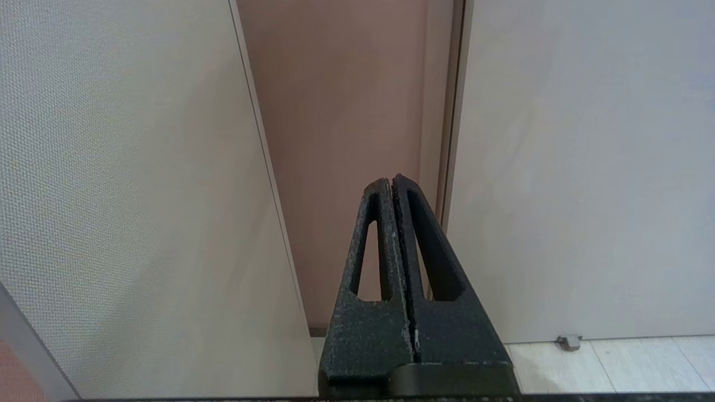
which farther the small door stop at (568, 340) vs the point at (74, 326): The small door stop at (568, 340)
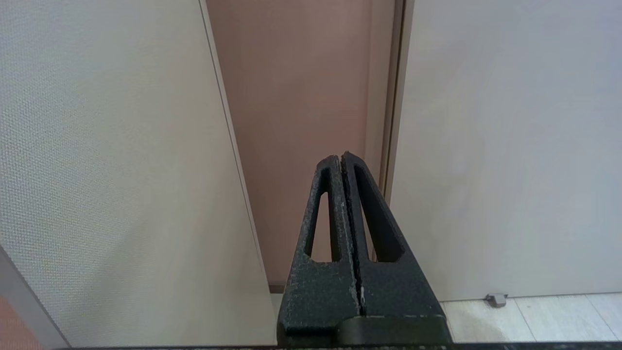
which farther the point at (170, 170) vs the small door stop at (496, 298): The small door stop at (496, 298)
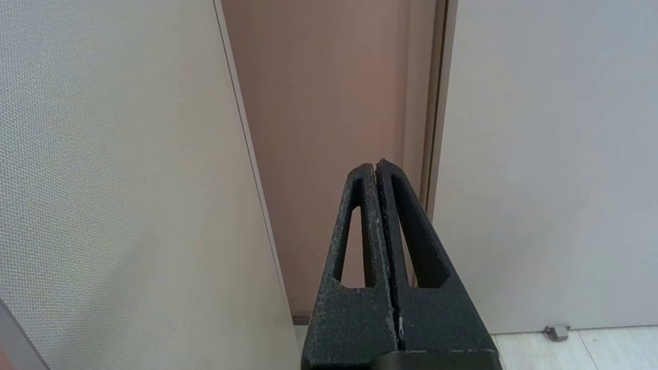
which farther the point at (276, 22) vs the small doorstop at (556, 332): The small doorstop at (556, 332)
